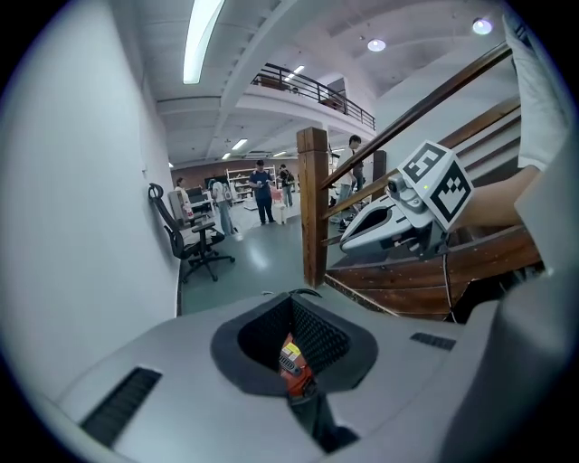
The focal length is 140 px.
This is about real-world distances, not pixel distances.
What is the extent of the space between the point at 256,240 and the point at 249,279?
979 millimetres

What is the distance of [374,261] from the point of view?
0.90 m

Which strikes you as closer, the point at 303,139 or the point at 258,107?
the point at 303,139

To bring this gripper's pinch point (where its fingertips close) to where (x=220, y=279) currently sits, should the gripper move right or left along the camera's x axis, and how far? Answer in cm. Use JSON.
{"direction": "left", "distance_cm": 79.9}

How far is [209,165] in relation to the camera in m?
5.06

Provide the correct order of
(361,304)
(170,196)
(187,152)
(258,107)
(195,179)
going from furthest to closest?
(195,179) → (187,152) → (258,107) → (170,196) → (361,304)

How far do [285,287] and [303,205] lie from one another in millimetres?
804

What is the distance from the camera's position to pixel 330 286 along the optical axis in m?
1.24

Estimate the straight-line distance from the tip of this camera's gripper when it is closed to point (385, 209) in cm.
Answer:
17.3

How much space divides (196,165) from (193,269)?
535.2cm

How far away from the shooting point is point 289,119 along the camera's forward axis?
3217mm

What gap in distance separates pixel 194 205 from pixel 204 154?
2317 millimetres

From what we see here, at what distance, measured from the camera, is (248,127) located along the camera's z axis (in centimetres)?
340.8

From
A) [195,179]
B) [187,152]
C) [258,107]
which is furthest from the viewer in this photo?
[195,179]

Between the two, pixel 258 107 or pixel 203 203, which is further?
pixel 203 203

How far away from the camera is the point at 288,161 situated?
5671mm

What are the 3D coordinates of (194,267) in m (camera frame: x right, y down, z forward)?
(-1.140, 0.459, 1.422)

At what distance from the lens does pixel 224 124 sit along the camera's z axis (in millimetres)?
2888

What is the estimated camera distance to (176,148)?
3405mm

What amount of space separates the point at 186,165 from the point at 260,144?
10.479 feet

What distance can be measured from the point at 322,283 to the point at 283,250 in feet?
2.69

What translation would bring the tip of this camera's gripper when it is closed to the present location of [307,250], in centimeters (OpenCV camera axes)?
(13.9, 13.2, 103.3)

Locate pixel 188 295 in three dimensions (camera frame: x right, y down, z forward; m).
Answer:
(-1.070, 0.702, 1.171)

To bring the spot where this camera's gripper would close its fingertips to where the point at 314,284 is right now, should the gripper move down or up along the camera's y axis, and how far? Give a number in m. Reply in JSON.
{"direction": "down", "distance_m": 0.466}

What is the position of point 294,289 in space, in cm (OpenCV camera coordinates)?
(4.4, 57.5, 122.8)

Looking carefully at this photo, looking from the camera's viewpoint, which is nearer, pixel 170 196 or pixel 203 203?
pixel 170 196

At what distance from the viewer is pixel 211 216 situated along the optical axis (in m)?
5.17
